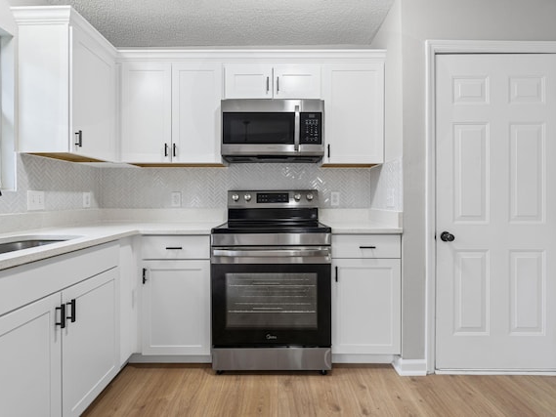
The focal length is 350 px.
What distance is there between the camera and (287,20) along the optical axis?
264cm

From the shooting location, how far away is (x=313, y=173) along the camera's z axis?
9.75ft

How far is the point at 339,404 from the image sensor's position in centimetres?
195

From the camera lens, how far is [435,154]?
2.26 metres

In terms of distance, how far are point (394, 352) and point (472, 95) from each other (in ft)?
5.63

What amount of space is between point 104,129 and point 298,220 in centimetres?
156

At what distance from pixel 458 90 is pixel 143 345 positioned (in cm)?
261

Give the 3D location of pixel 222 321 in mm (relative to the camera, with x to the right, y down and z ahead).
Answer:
(-354, 721, 2257)

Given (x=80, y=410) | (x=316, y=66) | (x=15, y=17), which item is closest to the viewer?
(x=80, y=410)

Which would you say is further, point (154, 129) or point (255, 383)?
point (154, 129)

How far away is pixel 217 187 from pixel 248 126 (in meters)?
0.68

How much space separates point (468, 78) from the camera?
2.25 metres

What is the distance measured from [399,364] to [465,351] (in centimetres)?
43

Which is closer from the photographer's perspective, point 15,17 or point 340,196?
point 15,17

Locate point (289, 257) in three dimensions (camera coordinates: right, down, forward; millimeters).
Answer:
(74, 310, 2254)

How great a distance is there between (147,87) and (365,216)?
1.99 metres

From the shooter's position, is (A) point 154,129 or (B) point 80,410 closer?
(B) point 80,410

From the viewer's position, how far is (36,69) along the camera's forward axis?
81.2 inches

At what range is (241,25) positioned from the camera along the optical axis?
2.73 metres

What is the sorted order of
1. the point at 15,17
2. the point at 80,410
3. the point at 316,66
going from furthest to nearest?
the point at 316,66 > the point at 15,17 > the point at 80,410

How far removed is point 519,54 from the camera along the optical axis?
7.38 feet

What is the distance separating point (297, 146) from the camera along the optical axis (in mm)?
2524

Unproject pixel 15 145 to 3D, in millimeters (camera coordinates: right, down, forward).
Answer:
(-1528, -363, 2060)
